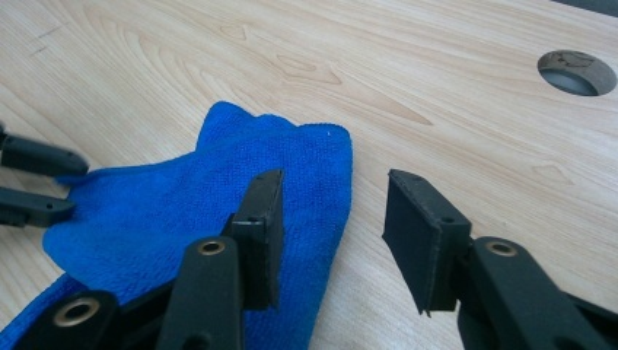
Operator: From where the camera stands, is the spot at pixel [583, 245] or the spot at pixel [356, 66] closer?
Robot: In the depth comparison of the spot at pixel [583, 245] and the spot at pixel [356, 66], the closer one is the spot at pixel [583, 245].
Operator: Depth estimate for the spot at pixel [572, 127], please. (in inches) A rough figure will do.
Robot: The spot at pixel [572, 127] is at a depth of 8 in.
Operator: Camera-wise, the spot at pixel [353, 48] or the spot at pixel [229, 107], which is closer?
Robot: Between the spot at pixel [353, 48] and the spot at pixel [229, 107], the one that comes first in depth is the spot at pixel [229, 107].
Operator: How long would a straight line from the spot at pixel [185, 69] to the spot at pixel [572, 127] be? (in inches) A rough figure will do.
Robot: The straight-line distance between the spot at pixel [185, 69] and the spot at pixel [572, 127] is 11 in.
Operator: Would the spot at pixel [112, 226] be more than 10 in from the camera in this shot? True or false?
Robot: False
